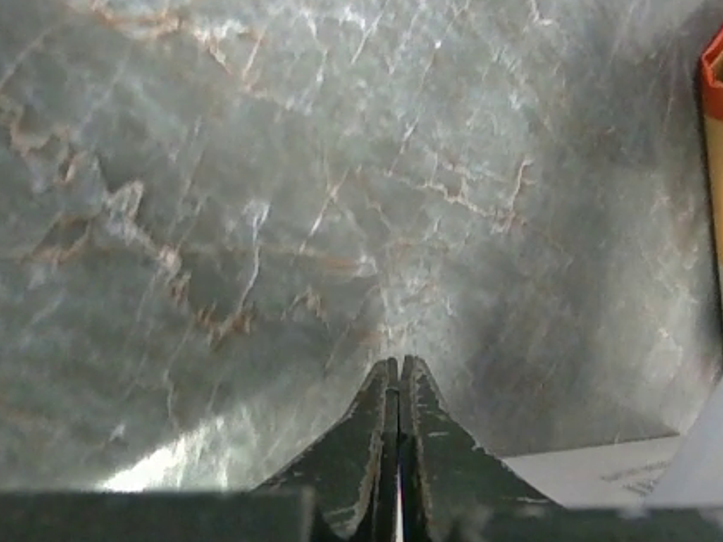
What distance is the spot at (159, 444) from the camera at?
5.0 in
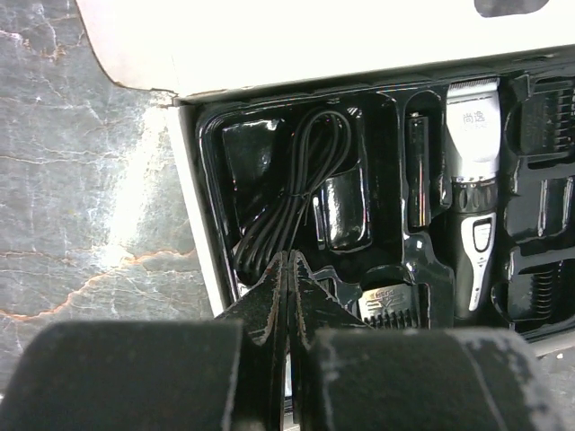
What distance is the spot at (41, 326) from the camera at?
9.2 in
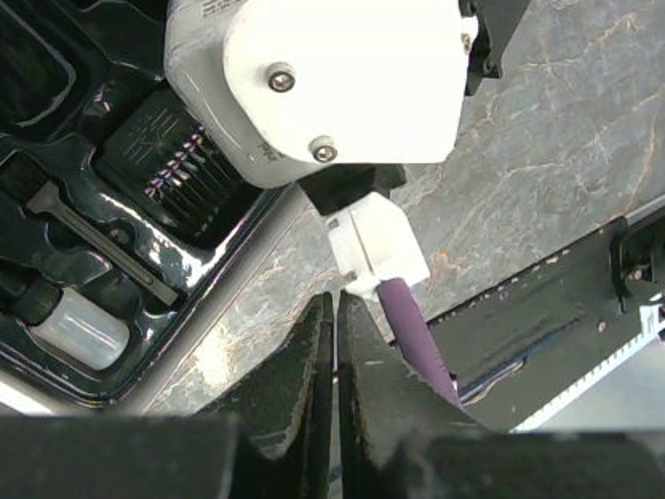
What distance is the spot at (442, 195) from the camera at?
15.7 in
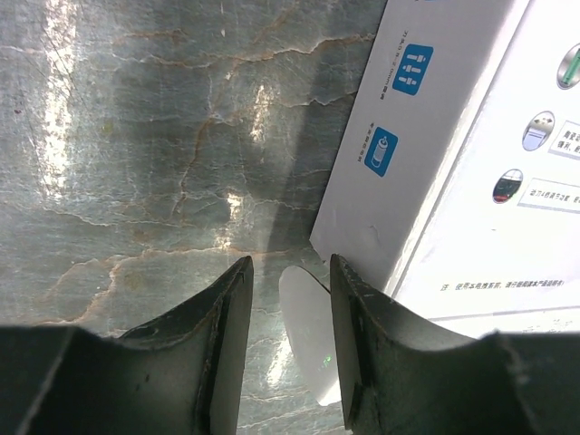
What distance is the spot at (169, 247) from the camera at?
6.2 in
